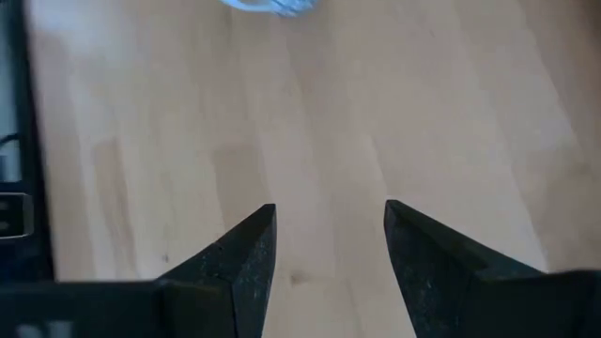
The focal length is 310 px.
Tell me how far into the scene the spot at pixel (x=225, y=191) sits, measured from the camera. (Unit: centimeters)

27.2 cm

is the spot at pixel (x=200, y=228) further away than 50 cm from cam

no

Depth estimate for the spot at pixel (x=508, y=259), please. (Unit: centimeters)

6.7 cm

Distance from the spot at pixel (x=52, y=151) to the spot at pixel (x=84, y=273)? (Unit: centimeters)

13.3 cm

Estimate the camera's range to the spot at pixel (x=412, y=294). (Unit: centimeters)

8.6 cm

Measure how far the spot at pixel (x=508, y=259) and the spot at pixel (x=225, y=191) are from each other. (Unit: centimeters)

23.4 cm

